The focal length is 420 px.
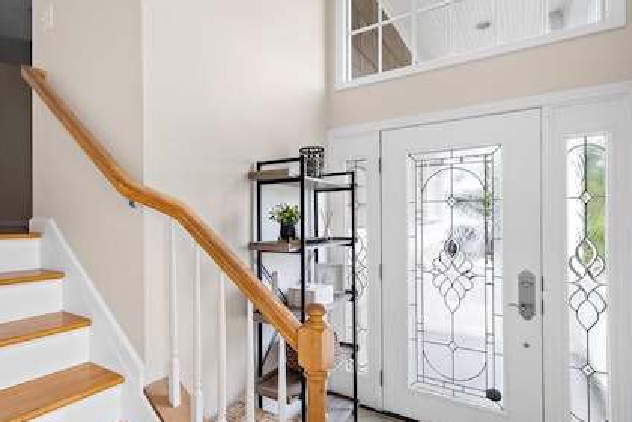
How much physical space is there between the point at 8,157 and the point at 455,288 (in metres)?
4.70

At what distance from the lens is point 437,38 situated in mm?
3030

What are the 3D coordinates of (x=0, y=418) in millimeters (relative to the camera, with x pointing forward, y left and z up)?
(1153, 961, -631)

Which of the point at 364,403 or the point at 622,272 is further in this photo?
the point at 364,403

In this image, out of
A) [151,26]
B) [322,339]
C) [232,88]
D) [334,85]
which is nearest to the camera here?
[322,339]

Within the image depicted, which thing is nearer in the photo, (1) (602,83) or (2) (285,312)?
(2) (285,312)

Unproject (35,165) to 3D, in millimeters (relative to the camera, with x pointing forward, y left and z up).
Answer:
(2024, 1458, 239)

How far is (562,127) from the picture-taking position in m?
2.58

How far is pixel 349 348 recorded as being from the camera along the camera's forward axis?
2.81 m

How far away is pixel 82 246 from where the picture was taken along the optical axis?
180cm

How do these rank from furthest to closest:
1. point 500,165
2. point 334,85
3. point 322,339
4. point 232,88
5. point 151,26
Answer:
1. point 334,85
2. point 500,165
3. point 232,88
4. point 151,26
5. point 322,339

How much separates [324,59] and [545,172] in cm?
170

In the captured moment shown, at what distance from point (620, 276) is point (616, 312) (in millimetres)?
192

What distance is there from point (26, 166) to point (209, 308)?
155 inches

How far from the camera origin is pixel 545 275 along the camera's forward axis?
102 inches

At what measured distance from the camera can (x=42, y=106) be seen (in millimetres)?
1993

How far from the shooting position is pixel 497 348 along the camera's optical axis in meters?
2.73

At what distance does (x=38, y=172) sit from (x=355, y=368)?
2209 millimetres

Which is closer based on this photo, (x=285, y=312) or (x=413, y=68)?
(x=285, y=312)

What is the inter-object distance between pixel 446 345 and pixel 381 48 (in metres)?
2.13

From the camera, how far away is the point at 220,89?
6.98 ft

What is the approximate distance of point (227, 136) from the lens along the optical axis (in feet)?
7.15

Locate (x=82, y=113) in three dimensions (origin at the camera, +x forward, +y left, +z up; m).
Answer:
(1.87, 1.10, 0.46)
